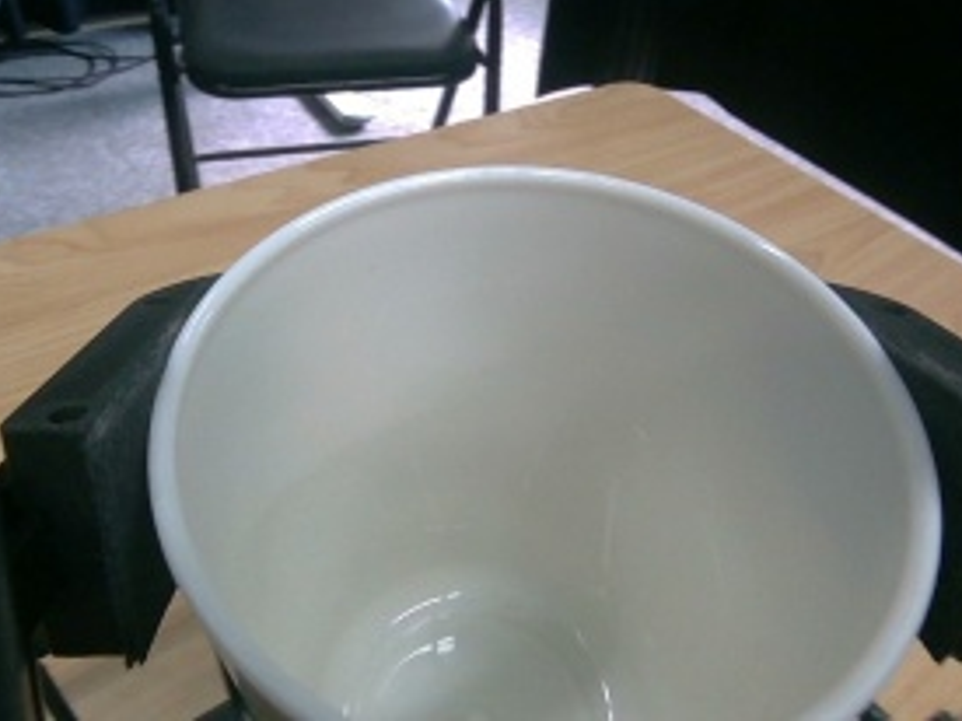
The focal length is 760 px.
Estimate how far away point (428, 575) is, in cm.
12.9
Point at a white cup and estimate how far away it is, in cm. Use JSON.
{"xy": [540, 467], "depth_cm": 11.3}
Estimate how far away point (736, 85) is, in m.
1.357
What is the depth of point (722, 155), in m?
0.436
